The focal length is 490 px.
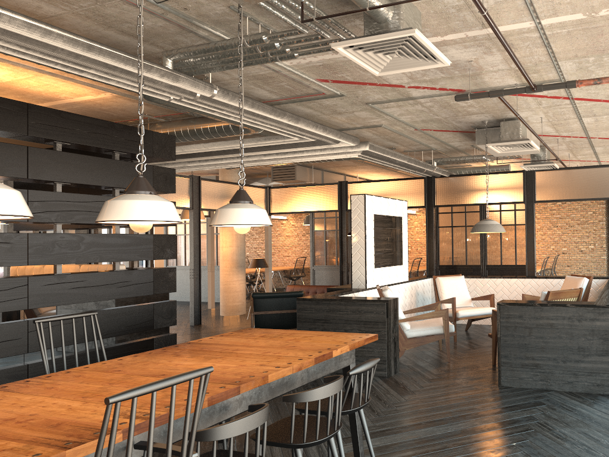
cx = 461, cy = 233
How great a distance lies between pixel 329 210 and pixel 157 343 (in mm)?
5192

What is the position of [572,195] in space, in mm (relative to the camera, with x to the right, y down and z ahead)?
(1975, -677, 8811)

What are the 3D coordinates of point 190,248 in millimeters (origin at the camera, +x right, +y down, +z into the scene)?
(-4980, 274, 9079)

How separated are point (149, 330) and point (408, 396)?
315cm

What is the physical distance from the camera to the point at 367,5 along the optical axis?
302cm

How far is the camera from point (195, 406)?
1647 millimetres

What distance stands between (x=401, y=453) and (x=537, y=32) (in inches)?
131

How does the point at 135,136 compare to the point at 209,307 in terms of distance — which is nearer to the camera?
the point at 135,136

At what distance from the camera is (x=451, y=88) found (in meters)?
5.37

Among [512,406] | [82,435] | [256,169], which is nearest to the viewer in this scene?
[82,435]

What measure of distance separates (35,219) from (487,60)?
4326 mm

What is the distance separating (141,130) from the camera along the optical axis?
246 centimetres

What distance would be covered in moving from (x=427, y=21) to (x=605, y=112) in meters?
3.53

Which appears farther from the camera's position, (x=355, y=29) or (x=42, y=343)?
(x=355, y=29)

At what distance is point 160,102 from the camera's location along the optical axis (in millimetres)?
4495

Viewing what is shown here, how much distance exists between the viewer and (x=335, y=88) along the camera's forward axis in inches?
208

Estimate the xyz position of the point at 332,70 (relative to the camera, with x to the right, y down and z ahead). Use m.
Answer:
(-1.24, -1.56, 4.75)

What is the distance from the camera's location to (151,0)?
333 centimetres

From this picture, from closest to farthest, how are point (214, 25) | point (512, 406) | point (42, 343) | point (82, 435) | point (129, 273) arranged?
point (82, 435) → point (42, 343) → point (214, 25) → point (512, 406) → point (129, 273)

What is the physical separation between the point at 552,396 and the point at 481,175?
18.0ft

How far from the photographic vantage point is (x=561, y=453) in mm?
3318

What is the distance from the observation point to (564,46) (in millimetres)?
4273

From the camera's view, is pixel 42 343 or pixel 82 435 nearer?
pixel 82 435
